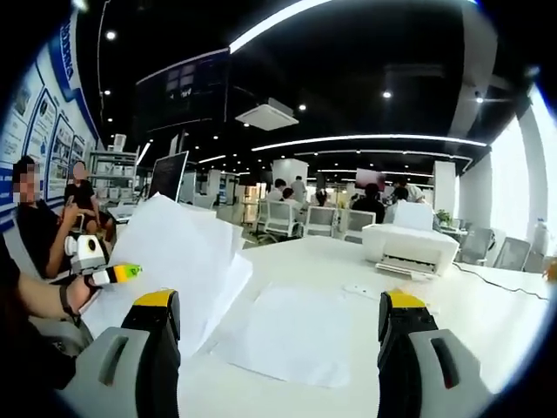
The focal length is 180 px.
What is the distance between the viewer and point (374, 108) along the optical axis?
2785 millimetres

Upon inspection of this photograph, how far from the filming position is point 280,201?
3.043m

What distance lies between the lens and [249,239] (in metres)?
3.776

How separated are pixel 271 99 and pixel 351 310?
3271 millimetres

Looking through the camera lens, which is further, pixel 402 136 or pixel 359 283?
pixel 402 136

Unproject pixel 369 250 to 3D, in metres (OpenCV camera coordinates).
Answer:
(0.377, 0.163, 0.688)

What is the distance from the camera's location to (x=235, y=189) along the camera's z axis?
5043mm

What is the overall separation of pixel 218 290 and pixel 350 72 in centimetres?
304.0

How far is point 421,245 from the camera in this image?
1.759ft

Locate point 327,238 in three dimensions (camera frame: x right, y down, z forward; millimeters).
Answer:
(317, 175, 1159)

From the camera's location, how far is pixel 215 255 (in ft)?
0.813

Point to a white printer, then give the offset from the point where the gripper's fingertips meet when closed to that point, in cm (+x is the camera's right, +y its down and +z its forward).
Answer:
[409, 246], offset (49.7, 8.3, 44.6)

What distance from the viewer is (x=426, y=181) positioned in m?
4.388

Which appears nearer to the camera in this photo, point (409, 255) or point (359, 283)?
point (359, 283)

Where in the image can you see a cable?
(493, 283)

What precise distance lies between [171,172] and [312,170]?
17.547 feet

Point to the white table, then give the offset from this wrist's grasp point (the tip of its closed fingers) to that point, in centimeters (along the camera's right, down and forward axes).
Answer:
(331, 261), offset (19.5, 14.4, 55.9)

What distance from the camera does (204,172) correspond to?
495.2 cm

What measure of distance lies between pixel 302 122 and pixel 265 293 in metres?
4.230
